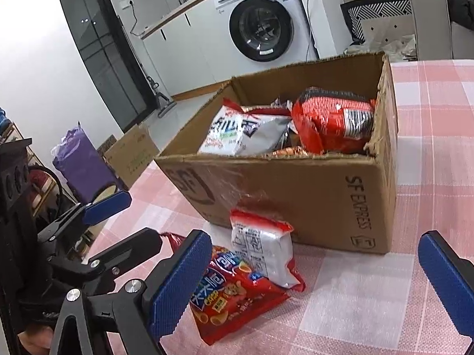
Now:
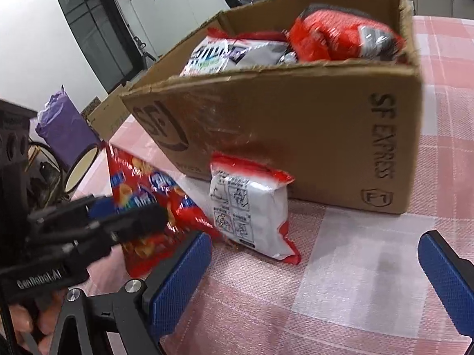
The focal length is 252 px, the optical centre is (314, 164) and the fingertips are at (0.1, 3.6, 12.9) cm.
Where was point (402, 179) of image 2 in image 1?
[378, 229]
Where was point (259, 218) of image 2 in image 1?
[270, 258]
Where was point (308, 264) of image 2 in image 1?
[311, 292]
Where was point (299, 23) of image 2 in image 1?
[298, 105]
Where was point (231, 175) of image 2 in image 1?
[247, 227]
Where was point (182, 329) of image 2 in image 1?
[208, 346]
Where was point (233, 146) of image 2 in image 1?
[248, 203]
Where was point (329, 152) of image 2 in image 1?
[322, 211]
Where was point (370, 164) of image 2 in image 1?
[353, 219]
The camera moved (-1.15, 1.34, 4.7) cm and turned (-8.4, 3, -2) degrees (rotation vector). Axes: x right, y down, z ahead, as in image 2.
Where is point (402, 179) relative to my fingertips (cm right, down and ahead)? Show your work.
Same point in image 1: (378, 229)
Lens distortion: small
With the camera's turn undone = (378, 229) rotated by (8.4, -3, 2) degrees = (361, 192)
Parallax in x = 361 − 402 = -41 px
Pixels from centre = 361 − 314 = 47 px
Depth = (focal length × move right − pixels from centre × move ahead) ÷ parallax = (252 × (-1.15) − 47 × 4.7) ÷ (-41) = (-289.8 − 220.9) ÷ (-41) = -510.7 ÷ (-41) = 12.5 cm
Right of the camera = (x − centre x) × depth ÷ focal length = (402 − 314) × 12.5 ÷ 252 = 4.4 cm
Down from the camera = (y − centre y) × depth ÷ focal length = (179 − 164) × 12.5 ÷ 252 = 0.7 cm
Offset = (right, down, depth) − fingertips = (4.4, 0.7, 12.5) − (0.1, 3.6, 12.9) = (4.3, -2.9, -0.4) cm
Between the fingers? no
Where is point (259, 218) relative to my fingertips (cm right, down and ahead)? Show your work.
Same point in image 1: (270, 258)
Lens distortion: small
With the camera's turn undone = (270, 258) rotated by (8.4, -3, 2) degrees = (256, 217)
Parallax in x = 256 − 259 = -3 px, too small to triangulate
Depth ≈ 14.0 cm
Right of the camera ≈ -3.2 cm
Down from the camera ≈ 3.1 cm
Offset = (right, down, depth) − fingertips = (-3.2, 3.1, 14.0) − (0.1, 3.6, 12.9) = (-3.3, -0.5, 1.1) cm
Between the fingers? maybe
